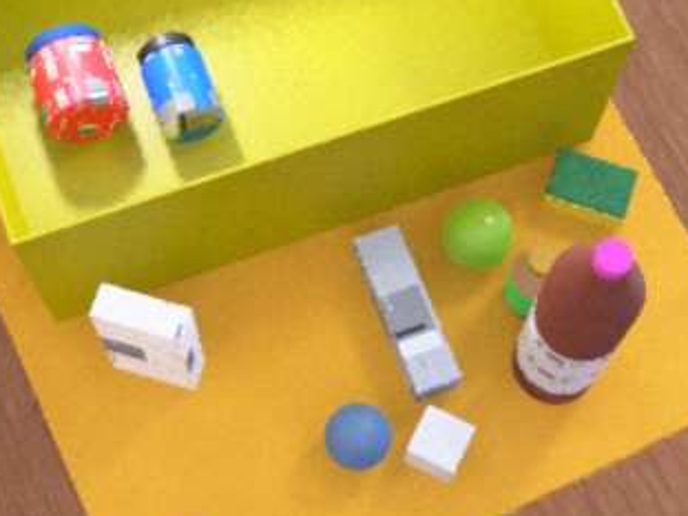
Given 3m, is the sponge at x=589, y=189 nearer the camera than that? Return a boolean.
Answer:
true
Given 0.81m, is the block at x=439, y=444 nearer the camera than that? Return a boolean.
Answer:
false
Given 0.6m, is the bottle at x=578, y=320 nearer the camera than that? Return a boolean.
Answer:
false
Given 0.96m, is the spot at x=310, y=395 nearer the camera than that? Return a boolean.
Answer:
false
Given 0.9m, is the ball at x=357, y=437 nearer the camera than that? Return a boolean.
Answer:
false
Given 4m, is the spot at x=118, y=1 nearer the camera than that? Return a boolean.
Answer:
true
